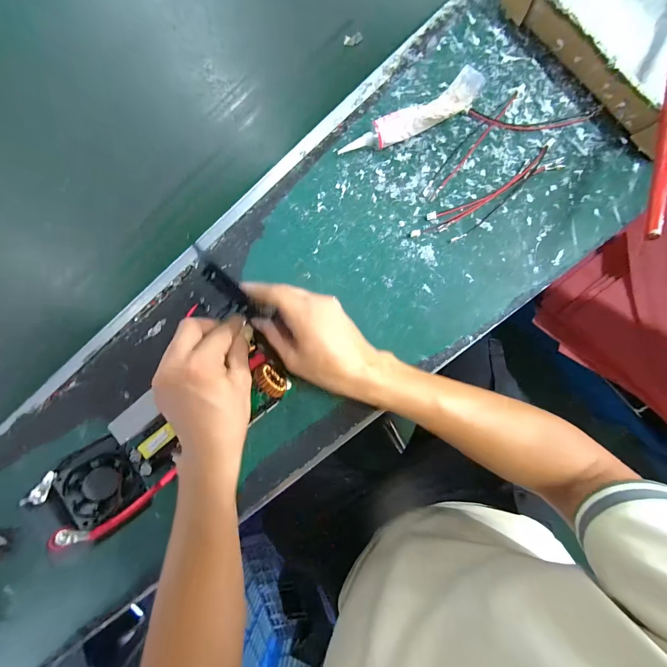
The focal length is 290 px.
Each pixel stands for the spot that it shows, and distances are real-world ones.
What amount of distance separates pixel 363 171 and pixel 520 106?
167mm

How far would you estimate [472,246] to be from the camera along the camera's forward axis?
305 mm

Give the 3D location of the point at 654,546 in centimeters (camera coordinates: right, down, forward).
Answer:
(21.5, 14.3, 19.6)

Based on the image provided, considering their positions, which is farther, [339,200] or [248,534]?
[248,534]

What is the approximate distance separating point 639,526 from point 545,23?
434mm

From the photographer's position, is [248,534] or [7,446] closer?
[7,446]

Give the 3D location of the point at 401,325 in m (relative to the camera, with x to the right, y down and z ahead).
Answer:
(0.074, -0.008, 0.318)

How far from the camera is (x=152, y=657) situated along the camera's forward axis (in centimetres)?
24.2

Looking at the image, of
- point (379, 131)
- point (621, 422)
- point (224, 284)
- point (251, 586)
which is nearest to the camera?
point (379, 131)

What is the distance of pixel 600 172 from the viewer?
0.954 ft

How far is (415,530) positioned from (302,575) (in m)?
0.90

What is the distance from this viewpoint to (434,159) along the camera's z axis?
0.31 meters

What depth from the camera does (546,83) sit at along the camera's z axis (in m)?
0.29

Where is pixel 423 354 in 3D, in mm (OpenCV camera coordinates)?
(97, 22, 316)

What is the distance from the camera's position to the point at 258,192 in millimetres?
332

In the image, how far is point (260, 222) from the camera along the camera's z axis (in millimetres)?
331

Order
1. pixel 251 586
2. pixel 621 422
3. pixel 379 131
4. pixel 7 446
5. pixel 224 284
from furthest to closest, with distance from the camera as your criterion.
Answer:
pixel 251 586 → pixel 621 422 → pixel 7 446 → pixel 224 284 → pixel 379 131

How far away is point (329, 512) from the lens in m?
1.09

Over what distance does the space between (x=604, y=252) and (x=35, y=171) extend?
60.61 inches

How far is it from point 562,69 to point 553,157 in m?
0.09

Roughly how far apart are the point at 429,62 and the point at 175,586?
55.3 cm

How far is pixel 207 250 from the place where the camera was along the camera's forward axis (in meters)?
0.34

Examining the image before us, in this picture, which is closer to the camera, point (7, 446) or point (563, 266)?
point (563, 266)
